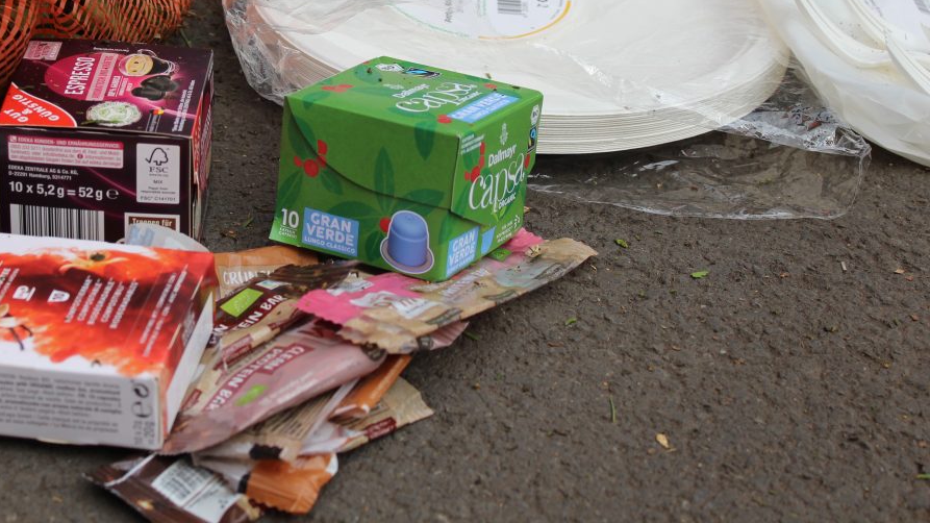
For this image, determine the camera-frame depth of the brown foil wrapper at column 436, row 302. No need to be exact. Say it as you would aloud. seventy-six centimetres
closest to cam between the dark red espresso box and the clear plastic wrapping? the dark red espresso box
